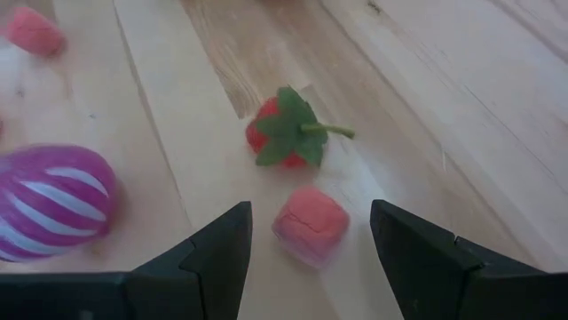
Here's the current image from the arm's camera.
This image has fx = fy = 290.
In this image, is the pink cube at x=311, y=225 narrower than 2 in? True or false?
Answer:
true
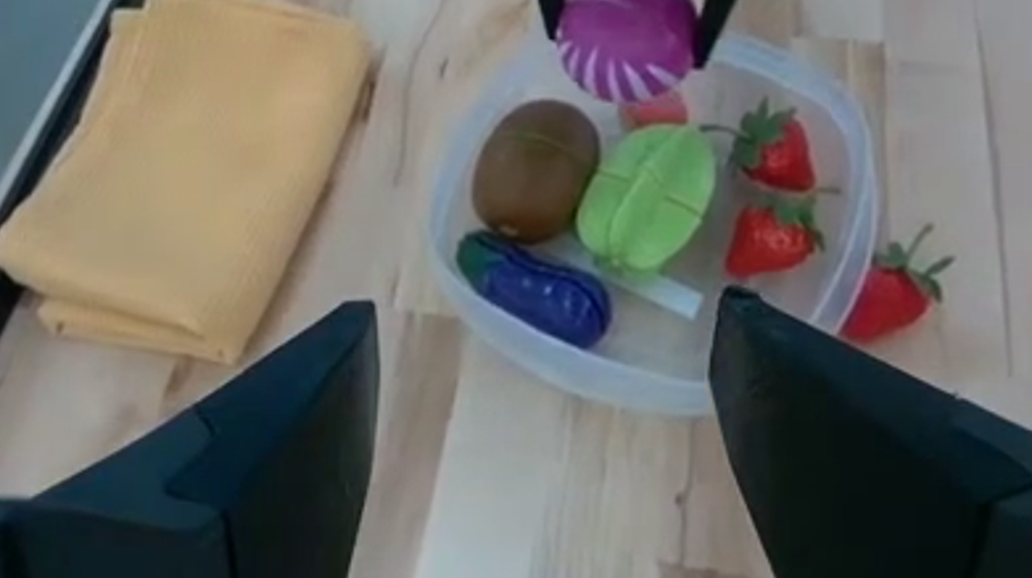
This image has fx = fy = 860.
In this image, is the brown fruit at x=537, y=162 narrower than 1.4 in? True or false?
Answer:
false
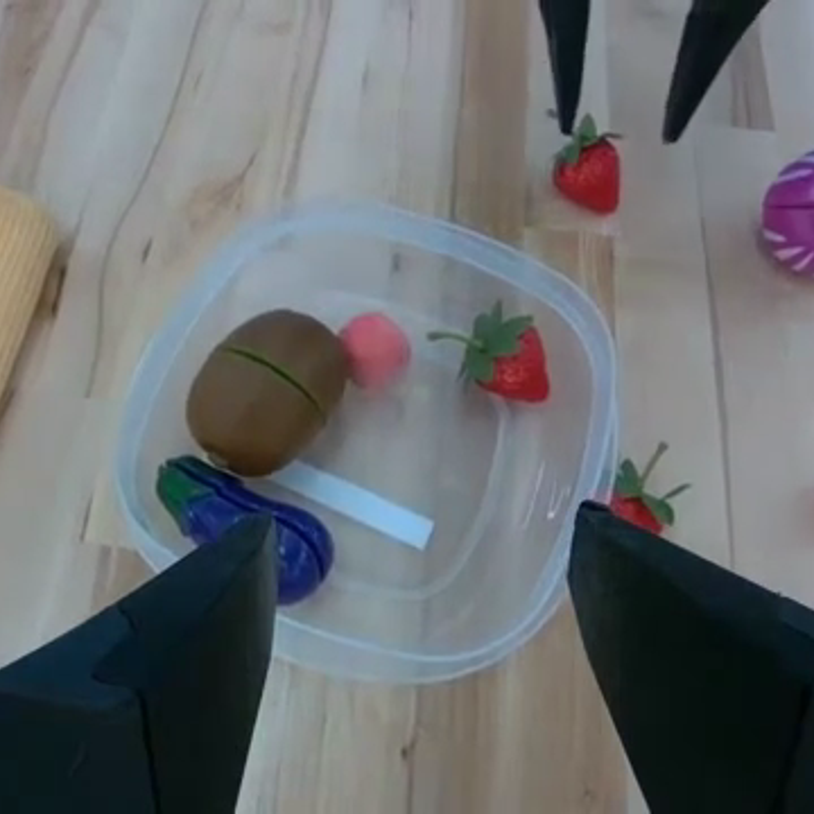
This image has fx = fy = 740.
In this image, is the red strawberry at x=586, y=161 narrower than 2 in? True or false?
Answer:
true
